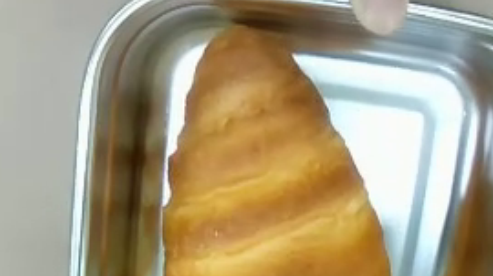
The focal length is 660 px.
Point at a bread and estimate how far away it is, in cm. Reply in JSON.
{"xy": [276, 254], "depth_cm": 16.8}
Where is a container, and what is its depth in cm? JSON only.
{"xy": [450, 108], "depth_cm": 19.9}
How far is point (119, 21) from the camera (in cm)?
15.0
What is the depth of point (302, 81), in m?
0.173
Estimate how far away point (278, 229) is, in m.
0.167
